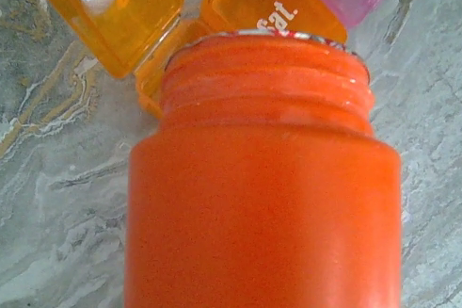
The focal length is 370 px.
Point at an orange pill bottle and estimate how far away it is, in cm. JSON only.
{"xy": [263, 263], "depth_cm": 5.4}
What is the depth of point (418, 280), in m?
0.154
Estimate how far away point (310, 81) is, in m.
0.061
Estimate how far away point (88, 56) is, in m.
0.114
